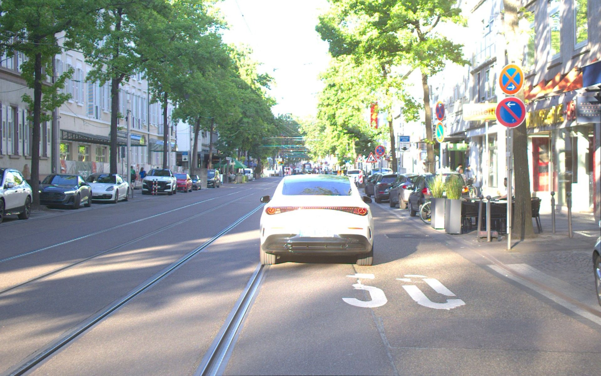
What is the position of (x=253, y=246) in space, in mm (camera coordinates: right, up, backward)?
(-885, -1230, -21226)

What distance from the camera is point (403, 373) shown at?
8.12 metres

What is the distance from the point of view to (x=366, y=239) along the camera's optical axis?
1606cm

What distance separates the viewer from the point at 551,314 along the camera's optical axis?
11578mm

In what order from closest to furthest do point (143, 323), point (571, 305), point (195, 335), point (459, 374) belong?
point (459, 374) → point (195, 335) → point (143, 323) → point (571, 305)

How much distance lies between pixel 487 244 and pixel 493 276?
577 cm

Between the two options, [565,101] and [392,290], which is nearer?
[392,290]

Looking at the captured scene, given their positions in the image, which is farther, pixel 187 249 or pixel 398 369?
pixel 187 249

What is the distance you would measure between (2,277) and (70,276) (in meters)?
0.99

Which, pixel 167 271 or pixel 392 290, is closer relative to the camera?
pixel 392 290

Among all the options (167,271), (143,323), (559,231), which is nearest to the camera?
(143,323)

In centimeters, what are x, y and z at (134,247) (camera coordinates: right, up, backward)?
(-331, -126, -2159)

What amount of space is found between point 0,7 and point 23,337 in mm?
34077

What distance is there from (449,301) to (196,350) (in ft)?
14.1

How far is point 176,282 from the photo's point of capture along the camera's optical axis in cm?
1469

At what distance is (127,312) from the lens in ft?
38.6

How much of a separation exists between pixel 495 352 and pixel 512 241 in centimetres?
1284

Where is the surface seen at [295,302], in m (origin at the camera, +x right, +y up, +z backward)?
(-0.03, -1.35, -12.36)

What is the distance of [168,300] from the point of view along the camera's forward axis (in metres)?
12.6

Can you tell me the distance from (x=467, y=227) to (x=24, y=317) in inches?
611

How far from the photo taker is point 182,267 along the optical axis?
55.8ft

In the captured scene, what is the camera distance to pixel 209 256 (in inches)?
743

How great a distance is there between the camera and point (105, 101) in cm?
7079
